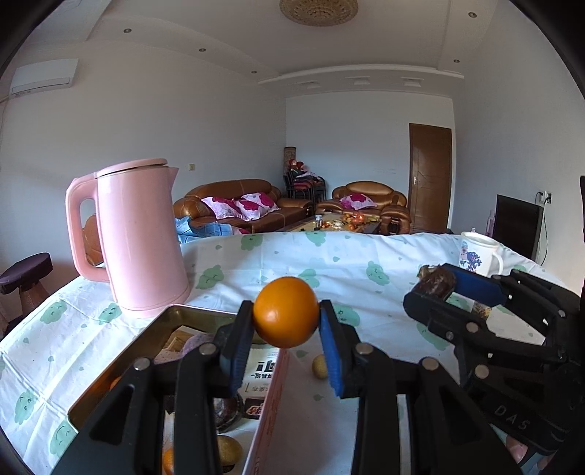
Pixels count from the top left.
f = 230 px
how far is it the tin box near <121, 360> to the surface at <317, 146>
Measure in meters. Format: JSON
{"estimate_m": 4.72}
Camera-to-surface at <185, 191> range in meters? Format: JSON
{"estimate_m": 2.62}
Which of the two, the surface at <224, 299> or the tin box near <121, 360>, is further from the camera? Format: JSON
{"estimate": "surface at <224, 299>"}
